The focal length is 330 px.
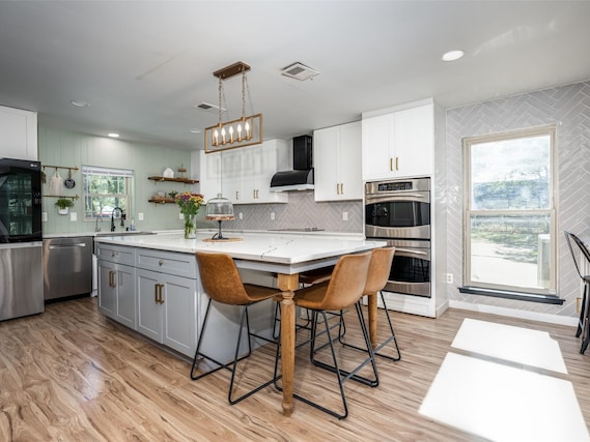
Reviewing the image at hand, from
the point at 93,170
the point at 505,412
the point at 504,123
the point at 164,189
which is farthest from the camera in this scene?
the point at 164,189

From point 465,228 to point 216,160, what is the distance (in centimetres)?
442

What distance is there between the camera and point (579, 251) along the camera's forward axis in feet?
10.9

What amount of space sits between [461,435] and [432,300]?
213 cm

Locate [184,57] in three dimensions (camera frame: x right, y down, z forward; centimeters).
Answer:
(-90, -132, 265)

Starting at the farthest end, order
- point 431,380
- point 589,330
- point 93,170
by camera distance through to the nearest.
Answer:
1. point 93,170
2. point 589,330
3. point 431,380

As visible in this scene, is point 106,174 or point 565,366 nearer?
point 565,366

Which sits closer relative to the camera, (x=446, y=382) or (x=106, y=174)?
(x=446, y=382)

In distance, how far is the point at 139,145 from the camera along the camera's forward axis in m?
5.70

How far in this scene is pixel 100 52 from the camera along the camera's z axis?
8.27 ft

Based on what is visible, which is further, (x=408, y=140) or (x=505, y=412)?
(x=408, y=140)

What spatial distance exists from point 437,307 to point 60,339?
3827 mm

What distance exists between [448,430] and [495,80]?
306 centimetres

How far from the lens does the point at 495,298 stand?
383 cm

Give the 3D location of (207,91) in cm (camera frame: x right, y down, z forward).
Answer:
(-90, -133, 338)

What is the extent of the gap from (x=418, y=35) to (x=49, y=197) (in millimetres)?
5006

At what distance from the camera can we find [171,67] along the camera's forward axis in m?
2.83

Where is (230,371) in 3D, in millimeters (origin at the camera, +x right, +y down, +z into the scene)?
(-469, 1090, 2399)

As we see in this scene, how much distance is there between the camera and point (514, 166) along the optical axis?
3.80 m

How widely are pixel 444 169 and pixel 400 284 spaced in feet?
4.83

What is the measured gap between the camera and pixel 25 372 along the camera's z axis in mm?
2345

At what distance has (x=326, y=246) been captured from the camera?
239 cm

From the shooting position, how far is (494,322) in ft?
11.6
